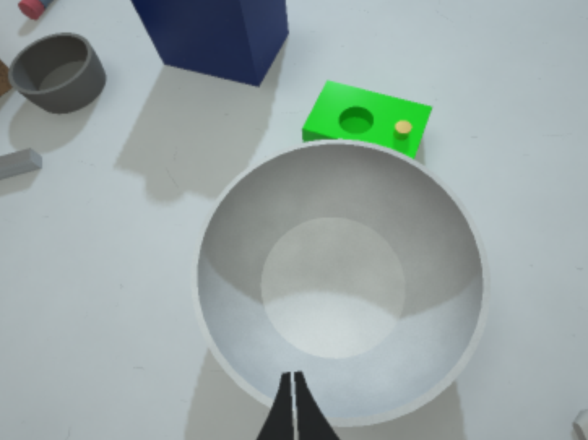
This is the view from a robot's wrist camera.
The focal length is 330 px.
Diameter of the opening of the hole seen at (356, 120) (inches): 0.8
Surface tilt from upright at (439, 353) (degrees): 20
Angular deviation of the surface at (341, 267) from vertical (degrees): 90
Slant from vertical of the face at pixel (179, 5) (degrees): 0
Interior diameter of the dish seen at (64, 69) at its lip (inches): 2.2
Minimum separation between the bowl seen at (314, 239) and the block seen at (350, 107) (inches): 0.7
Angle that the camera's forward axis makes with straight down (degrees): 25
